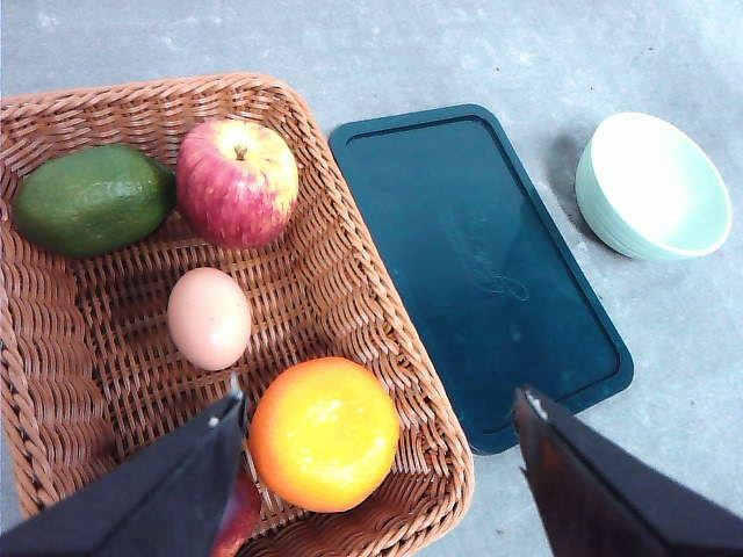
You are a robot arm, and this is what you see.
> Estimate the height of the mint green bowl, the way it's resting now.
roughly 3.9 cm
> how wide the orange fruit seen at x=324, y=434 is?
roughly 7.4 cm
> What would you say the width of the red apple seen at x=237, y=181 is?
roughly 6.6 cm
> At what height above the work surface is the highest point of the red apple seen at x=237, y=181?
roughly 8.1 cm
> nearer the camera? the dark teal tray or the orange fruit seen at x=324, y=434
the orange fruit
